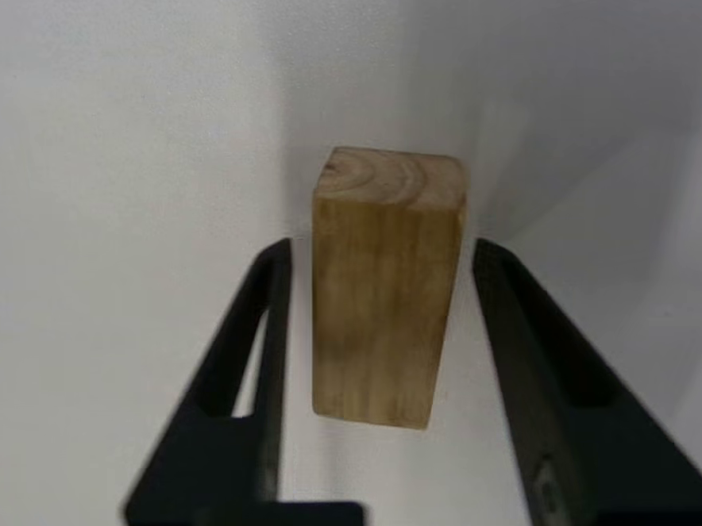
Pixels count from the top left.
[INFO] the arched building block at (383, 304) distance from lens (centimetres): 11
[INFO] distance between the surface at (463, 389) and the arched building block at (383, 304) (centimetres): 5
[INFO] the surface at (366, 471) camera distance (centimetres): 18
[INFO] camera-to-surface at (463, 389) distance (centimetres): 15
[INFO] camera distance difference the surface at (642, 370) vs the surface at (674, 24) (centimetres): 4
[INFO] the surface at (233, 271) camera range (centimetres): 14
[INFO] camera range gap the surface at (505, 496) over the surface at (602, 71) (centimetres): 7
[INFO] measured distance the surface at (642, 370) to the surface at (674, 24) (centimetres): 9
